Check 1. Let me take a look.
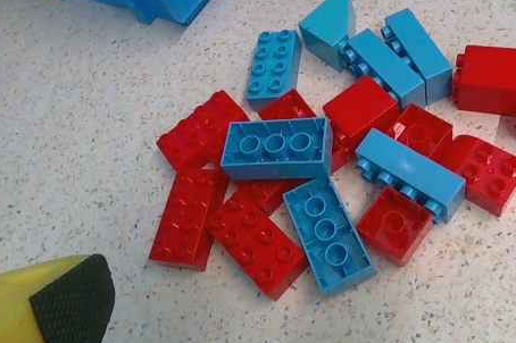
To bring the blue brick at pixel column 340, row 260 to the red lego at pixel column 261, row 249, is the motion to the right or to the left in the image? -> Left
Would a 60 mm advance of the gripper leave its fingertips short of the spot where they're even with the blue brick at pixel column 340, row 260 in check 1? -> Yes
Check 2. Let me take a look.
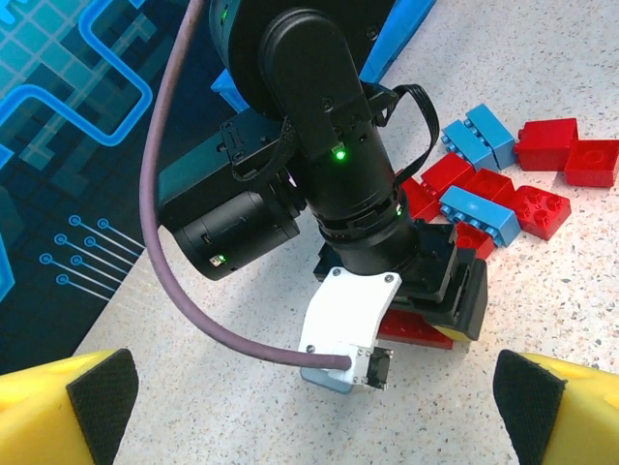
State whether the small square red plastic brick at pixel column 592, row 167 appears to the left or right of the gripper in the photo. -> Right
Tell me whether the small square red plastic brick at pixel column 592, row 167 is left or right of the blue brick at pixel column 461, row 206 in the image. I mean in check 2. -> Right
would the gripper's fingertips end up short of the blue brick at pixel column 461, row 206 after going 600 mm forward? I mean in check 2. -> No
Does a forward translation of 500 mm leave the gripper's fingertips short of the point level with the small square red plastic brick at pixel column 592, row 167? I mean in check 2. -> No
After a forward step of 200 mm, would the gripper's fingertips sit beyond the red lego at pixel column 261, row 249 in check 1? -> Yes
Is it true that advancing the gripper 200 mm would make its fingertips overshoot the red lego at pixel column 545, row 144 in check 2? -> No
